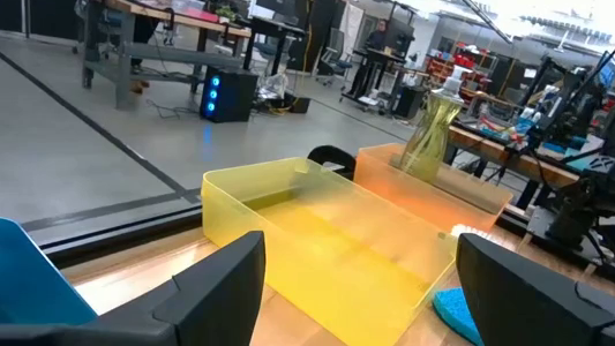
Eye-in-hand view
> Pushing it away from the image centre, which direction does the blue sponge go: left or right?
right
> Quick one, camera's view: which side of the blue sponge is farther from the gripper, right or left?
right
